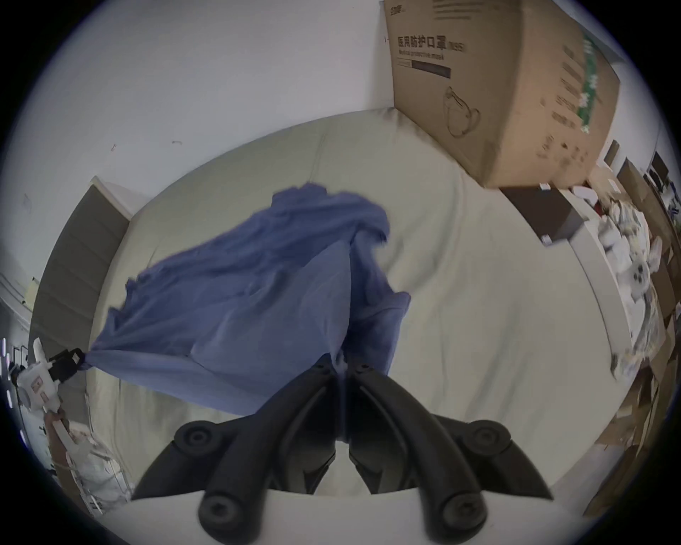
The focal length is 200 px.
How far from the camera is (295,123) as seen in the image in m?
0.653

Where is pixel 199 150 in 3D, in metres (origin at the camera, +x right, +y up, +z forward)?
(-0.617, 0.535, 0.632)

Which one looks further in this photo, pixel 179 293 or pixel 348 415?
pixel 179 293

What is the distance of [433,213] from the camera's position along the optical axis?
0.318 m

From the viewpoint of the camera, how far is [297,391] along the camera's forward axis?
0.071 meters

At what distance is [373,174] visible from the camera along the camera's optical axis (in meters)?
0.393

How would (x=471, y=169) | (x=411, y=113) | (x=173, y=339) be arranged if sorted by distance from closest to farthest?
(x=173, y=339) → (x=471, y=169) → (x=411, y=113)

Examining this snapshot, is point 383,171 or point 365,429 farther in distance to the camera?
point 383,171

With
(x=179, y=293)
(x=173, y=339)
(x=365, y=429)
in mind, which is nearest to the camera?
(x=365, y=429)

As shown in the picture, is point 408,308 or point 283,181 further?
point 283,181

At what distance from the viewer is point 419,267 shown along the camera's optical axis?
0.897 feet

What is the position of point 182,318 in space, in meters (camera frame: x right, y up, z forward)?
(-0.286, -0.083, 0.288)

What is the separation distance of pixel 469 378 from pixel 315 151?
0.595 meters

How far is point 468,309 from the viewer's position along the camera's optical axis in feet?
0.761

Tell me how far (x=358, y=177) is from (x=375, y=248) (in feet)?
0.627

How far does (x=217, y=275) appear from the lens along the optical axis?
322 mm

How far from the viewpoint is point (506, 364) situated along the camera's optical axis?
0.185 meters

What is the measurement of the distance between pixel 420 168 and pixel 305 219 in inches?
10.95

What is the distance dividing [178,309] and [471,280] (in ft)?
1.641

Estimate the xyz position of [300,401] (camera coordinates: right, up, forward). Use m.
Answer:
(-0.015, -0.049, 0.065)

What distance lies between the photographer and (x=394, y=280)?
0.885 feet

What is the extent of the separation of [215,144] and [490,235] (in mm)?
992

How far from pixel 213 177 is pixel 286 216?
45.5 centimetres
